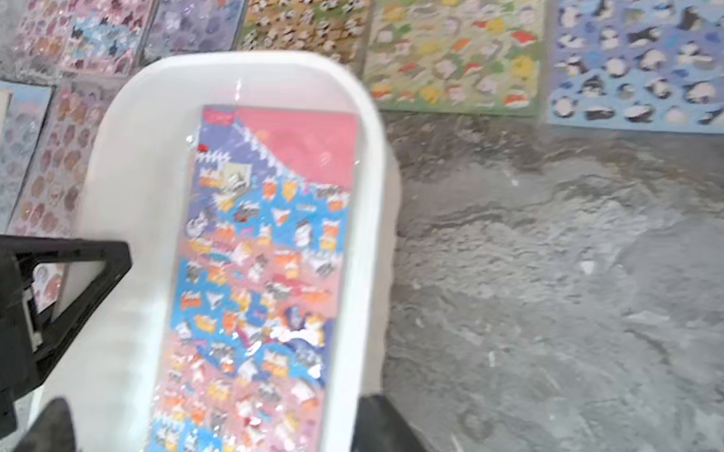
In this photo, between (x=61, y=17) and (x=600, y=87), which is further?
(x=61, y=17)

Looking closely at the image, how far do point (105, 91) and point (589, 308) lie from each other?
1.219 ft

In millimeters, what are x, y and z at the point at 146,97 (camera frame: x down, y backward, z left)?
(-65, -286, 119)

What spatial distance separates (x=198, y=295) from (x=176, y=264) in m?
0.023

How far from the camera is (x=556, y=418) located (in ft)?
0.957

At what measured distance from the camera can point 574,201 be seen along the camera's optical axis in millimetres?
304

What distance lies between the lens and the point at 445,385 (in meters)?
0.307

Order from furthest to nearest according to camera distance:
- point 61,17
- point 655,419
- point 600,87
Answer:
point 61,17, point 600,87, point 655,419

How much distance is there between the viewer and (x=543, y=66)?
12.56 inches

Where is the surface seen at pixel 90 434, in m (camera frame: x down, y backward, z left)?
(0.106, -0.298, 0.148)

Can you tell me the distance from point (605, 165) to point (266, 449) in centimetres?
21.1

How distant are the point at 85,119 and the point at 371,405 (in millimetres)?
426

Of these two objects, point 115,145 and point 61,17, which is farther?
point 61,17

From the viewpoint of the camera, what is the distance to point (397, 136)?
33.9cm

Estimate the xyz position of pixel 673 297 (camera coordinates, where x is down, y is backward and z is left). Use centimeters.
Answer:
(2.4, -28.6, -12.6)

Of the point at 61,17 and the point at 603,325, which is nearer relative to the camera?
the point at 603,325

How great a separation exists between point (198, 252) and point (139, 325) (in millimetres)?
53

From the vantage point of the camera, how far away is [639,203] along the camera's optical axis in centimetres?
29.6

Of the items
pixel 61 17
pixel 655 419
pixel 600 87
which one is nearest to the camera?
pixel 655 419

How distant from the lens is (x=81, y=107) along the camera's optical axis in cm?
44.0

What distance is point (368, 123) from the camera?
23.3 cm

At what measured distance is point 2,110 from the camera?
220 mm

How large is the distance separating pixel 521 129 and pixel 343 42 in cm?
12.1
